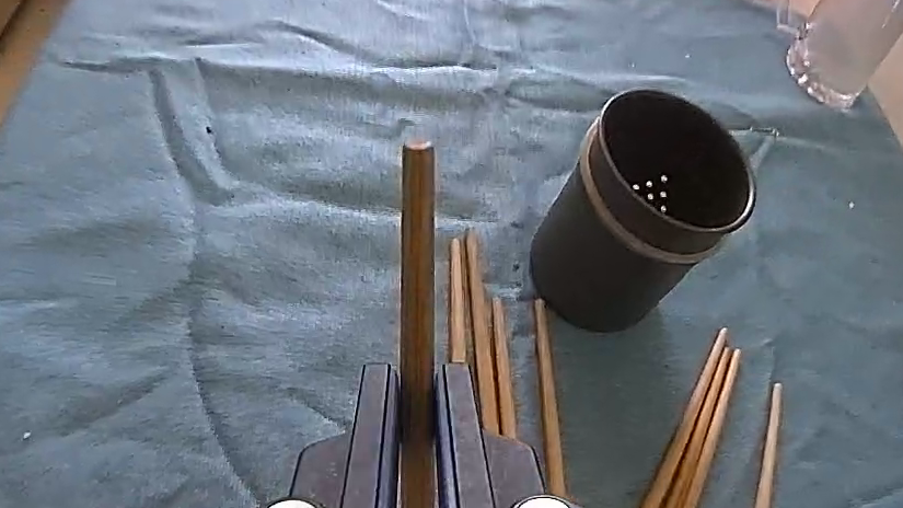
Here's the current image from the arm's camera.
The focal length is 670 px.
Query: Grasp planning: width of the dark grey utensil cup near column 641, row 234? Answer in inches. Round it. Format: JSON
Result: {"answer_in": 3}
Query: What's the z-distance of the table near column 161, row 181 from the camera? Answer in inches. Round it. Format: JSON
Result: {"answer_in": 13}
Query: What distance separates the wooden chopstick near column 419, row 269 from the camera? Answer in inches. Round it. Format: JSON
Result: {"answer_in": 5}
